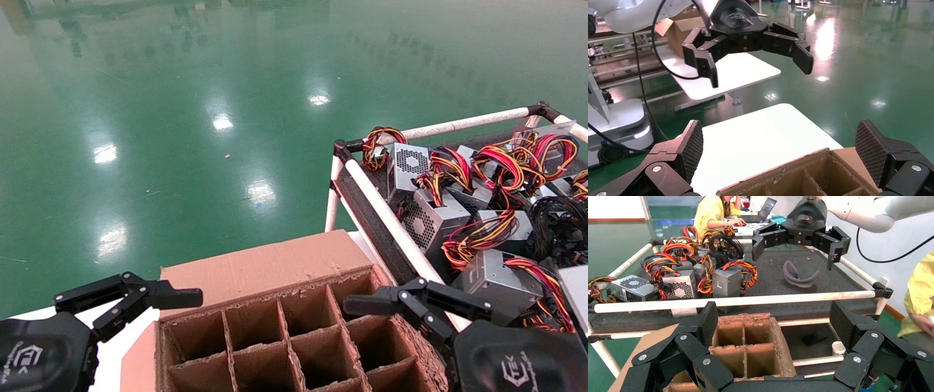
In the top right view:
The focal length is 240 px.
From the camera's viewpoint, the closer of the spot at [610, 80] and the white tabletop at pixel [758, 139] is the white tabletop at pixel [758, 139].
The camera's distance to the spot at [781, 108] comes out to 1.20 m.
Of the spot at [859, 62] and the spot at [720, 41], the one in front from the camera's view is the spot at [720, 41].
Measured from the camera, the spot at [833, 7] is 6.95 m away.
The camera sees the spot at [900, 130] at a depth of 2.20 m.
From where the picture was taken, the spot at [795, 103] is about 2.67 m away.
